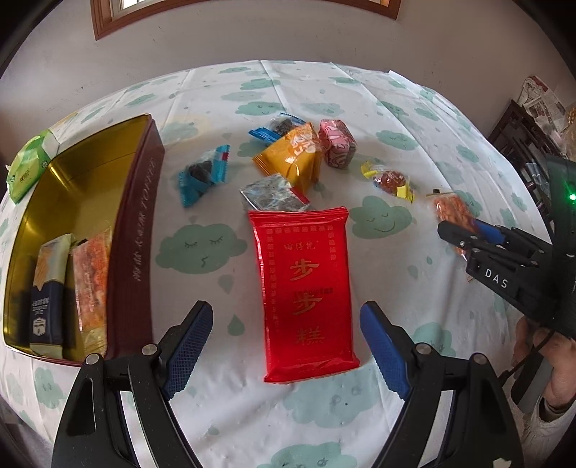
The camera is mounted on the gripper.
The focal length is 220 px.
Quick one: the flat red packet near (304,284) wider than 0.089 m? No
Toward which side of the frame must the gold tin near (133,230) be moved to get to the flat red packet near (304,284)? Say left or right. right
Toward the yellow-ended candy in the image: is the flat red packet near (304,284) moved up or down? up
